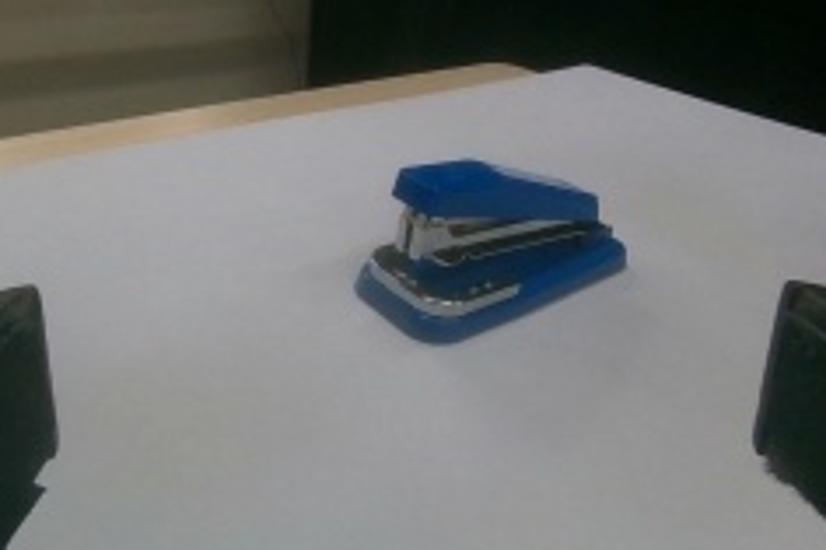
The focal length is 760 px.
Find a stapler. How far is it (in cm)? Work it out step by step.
Location: (502, 243)
Endpoints: (357, 289), (581, 189)
Apparent size = sqrt((581 - 357)^2 + (289 - 189)^2) = 245 px
Real size: about 11.2 cm
Depth = focal length * real size / apparent size = 760 * 11.2 / 245 = 34.7 cm
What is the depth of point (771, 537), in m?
0.226
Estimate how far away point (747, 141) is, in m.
0.552
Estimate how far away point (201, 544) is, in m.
0.209
